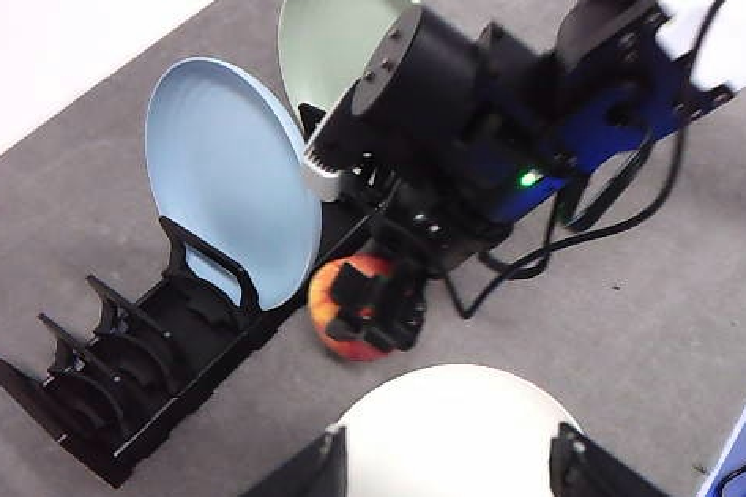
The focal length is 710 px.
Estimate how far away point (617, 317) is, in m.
0.576
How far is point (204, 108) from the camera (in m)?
0.563
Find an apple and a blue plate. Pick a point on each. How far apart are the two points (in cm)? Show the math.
Apple: at (324, 310), depth ≈ 52.7 cm
Blue plate: at (223, 144), depth ≈ 57.0 cm
Gap across the image ≈ 15.8 cm
Depth gap = 57.0 − 52.7 = 4.3 cm
Total distance = √(gap across the image² + depth gap²) = √(15.8² + 4.3²) = 16.4 cm
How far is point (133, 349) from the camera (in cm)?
58.5
